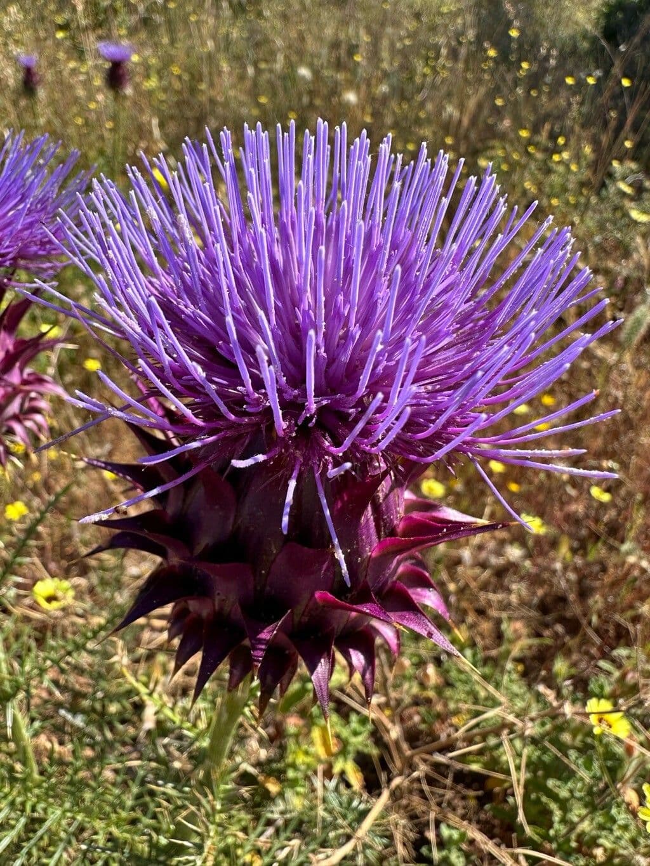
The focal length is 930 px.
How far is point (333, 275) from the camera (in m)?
0.145
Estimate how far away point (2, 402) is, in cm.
19.2
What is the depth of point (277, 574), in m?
0.136
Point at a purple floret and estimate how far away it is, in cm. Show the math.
Location: (315, 386)
Endpoints: (233, 684), (384, 139)
Size in pixels = sqrt((384 - 233)^2 + (684 - 139)^2) = 566 px
Actual size: about 8.5 cm
Depth = focal length * actual size / size in pixels = 930 * 8.5 / 566 = 14.0 cm
